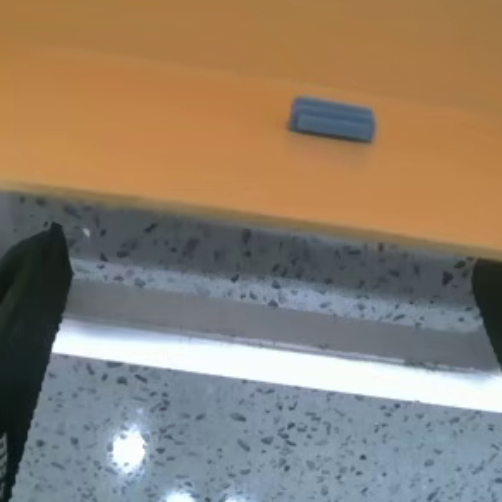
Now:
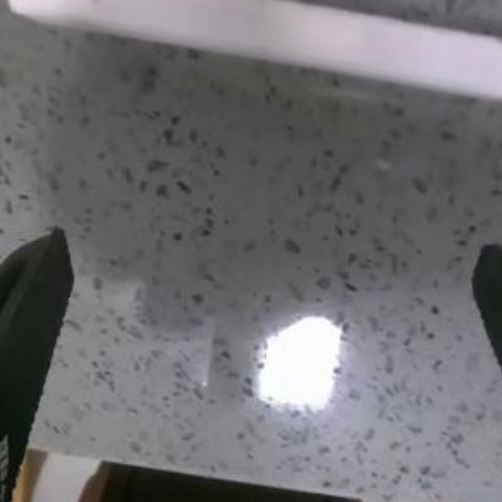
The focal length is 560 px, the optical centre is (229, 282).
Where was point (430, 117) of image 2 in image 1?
[361, 329]
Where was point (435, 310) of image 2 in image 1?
[363, 457]
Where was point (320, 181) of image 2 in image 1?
hidden
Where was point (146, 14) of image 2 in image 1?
[85, 347]
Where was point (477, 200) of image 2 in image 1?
hidden
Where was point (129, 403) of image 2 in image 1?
out of view
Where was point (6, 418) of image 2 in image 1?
on the gripper
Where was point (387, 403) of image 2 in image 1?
out of view
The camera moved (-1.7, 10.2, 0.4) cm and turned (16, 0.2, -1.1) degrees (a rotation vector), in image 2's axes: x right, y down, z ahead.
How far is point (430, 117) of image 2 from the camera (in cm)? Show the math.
In image 1: (361, 329)
Lens distortion: small
Without the rotation = (361, 329) rotated by (-16, -0.2, 1.1) degrees = (365, 497)
Disparity in y = 497 - 117 = 380 px
Pixels from centre = 497 - 282 = 215 px
Depth = (focal length * move down - pixels from centre * move ahead) / disparity = (560 * 10.2 - 215 * 0.4) / 380 = (5712 - 86) / 380 = 5626 / 380 = 14.8 cm
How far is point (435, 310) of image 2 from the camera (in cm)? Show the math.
In image 1: (363, 457)
Lens distortion: small
Without the rotation = (363, 457) rotated by (-16, -0.2, 1.1) degrees = (374, 653)
Disparity in y = 653 - 310 = 343 px
Pixels from centre = 653 - 282 = 371 px
Depth = (focal length * move down - pixels from centre * move ahead) / disparity = (560 * 10.2 - 371 * 0.4) / 343 = (5712 - 148.4) / 343 = 5563.6 / 343 = 16.2 cm
